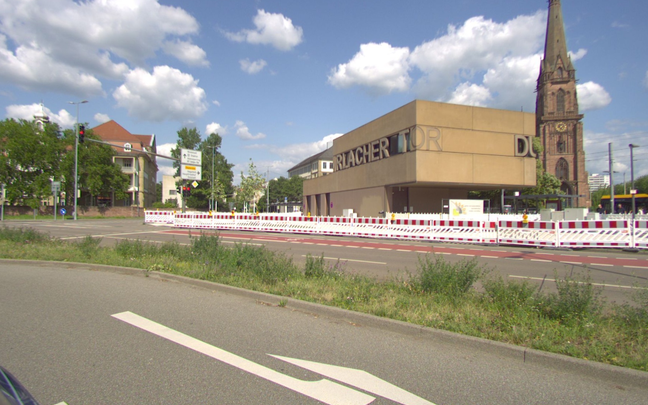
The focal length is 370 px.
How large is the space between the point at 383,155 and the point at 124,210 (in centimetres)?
6980

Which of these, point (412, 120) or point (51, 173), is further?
point (51, 173)

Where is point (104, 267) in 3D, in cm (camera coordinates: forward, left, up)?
(822, 497, -144)

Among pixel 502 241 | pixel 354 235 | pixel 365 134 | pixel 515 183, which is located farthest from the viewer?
pixel 365 134

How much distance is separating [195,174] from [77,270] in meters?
22.1

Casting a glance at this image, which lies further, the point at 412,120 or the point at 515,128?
the point at 515,128

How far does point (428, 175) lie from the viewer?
864 inches

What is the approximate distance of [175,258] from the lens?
9503 mm

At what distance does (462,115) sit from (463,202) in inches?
202

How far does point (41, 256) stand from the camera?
10.2m

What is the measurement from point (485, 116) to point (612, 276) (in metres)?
16.7

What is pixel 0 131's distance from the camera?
225ft

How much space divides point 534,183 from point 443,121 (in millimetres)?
7757

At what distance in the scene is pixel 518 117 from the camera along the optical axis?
80.6 feet

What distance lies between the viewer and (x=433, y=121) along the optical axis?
73.0ft

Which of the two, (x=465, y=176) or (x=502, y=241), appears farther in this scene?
(x=465, y=176)

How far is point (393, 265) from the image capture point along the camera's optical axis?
10187mm

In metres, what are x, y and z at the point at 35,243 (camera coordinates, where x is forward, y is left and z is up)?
(12.86, 10.34, -1.42)

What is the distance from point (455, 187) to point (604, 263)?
14373 millimetres

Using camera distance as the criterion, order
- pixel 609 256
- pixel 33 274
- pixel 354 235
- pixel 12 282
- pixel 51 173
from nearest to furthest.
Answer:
pixel 12 282 → pixel 33 274 → pixel 609 256 → pixel 354 235 → pixel 51 173

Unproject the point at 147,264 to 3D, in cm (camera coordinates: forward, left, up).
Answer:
(800, 386, -131)

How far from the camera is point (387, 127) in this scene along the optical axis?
2471cm

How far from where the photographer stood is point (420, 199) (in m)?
25.9
